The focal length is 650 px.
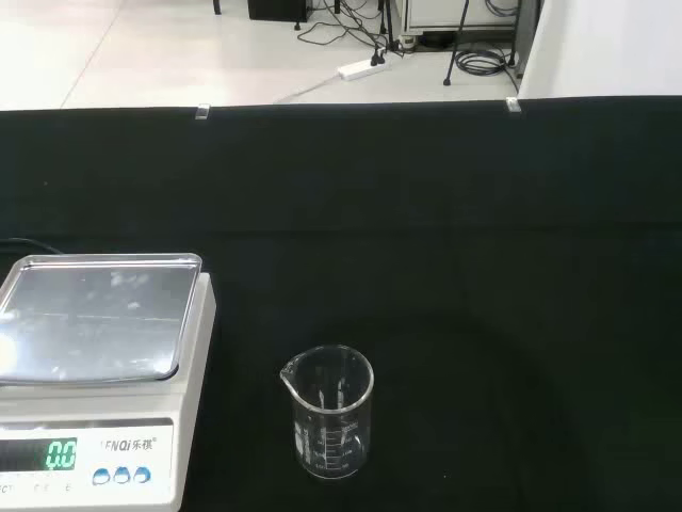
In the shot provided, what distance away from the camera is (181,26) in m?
3.389

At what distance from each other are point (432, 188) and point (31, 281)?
49.7 cm

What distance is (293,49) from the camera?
10.432ft

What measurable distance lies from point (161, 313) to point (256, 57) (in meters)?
2.724

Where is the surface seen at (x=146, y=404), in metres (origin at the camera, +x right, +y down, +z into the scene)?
(-0.163, 0.122, 0.541)

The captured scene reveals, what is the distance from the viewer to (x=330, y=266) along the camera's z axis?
752 millimetres

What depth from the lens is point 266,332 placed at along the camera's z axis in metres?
0.673

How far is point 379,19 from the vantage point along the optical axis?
343.9 cm

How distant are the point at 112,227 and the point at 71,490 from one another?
14.80 inches

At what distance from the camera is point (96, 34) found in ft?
10.814

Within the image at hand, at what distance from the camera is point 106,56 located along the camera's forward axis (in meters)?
3.105

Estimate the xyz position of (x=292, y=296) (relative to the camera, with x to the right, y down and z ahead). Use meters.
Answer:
(-0.057, 0.043, 0.714)

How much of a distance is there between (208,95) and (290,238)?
85.99 inches

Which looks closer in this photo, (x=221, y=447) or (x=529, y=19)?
(x=221, y=447)

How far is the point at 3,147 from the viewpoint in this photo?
3.096ft

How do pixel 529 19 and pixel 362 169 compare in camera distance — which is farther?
pixel 529 19

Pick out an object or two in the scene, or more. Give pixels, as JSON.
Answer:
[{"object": "beaker", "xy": [331, 412]}]

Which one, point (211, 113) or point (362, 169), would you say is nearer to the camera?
point (362, 169)
